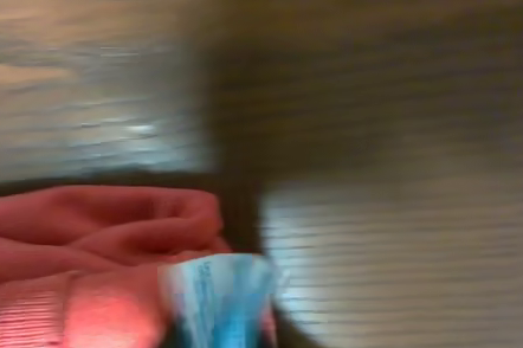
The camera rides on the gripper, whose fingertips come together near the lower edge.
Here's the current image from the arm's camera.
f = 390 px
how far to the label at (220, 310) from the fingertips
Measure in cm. approximately 1.4 centimetres
